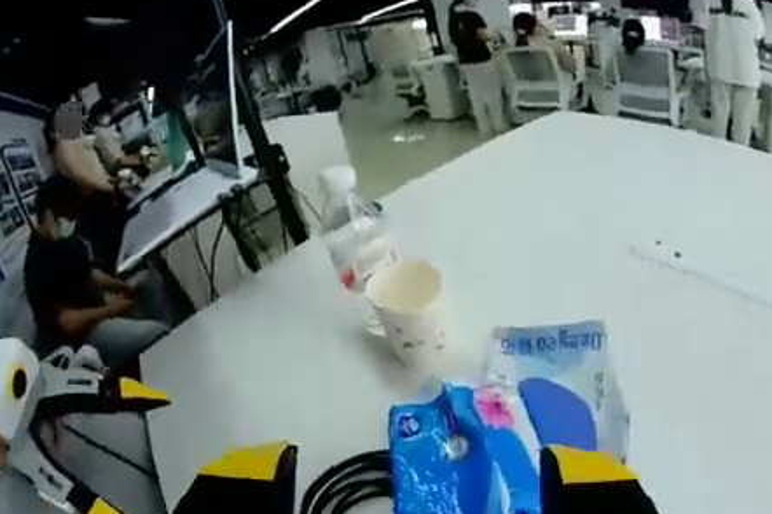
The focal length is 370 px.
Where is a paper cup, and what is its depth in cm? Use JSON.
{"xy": [407, 289], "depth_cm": 31.8}
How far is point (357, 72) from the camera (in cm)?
476.3
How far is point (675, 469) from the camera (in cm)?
19.0
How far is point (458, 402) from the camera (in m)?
0.240
